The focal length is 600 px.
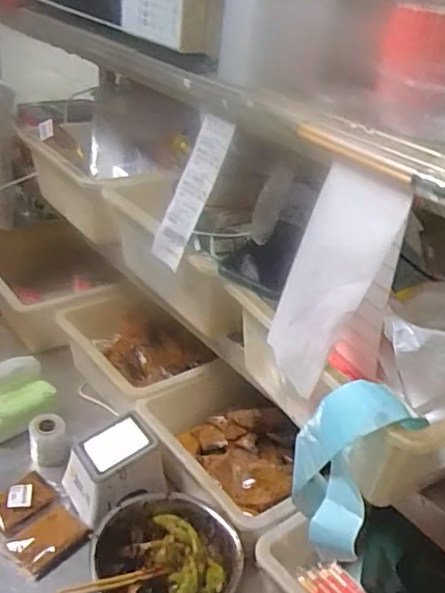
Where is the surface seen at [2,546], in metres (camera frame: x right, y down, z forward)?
(-0.286, 0.326, 0.771)

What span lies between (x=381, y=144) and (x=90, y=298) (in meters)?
0.735

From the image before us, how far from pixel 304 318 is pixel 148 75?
1.253 ft

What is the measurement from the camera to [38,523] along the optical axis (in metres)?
0.793

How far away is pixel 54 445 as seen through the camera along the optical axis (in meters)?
0.911

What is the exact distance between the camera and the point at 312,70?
0.644m

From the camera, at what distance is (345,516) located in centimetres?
48.8

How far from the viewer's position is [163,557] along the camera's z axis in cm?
76.8

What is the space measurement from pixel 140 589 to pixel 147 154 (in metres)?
0.670

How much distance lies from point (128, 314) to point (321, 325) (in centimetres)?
70.6

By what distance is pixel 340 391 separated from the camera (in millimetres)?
476

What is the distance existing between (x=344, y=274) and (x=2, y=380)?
65.8cm

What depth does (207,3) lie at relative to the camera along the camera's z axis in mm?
626

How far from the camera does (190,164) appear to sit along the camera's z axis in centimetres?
66.5

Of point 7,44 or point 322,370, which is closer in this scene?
point 322,370

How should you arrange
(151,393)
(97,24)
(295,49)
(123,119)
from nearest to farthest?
(295,49) → (97,24) → (151,393) → (123,119)

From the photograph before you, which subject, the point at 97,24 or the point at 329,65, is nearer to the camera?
the point at 329,65

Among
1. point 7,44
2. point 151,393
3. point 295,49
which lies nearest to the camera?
point 295,49

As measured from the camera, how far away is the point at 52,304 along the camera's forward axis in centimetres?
111.4

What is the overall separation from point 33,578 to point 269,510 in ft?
1.020

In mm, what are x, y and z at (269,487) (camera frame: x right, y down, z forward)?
(66, 266, 834)

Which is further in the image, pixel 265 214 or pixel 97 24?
pixel 97 24

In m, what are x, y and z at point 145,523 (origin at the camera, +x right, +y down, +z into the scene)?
(-0.103, 0.303, 0.793)
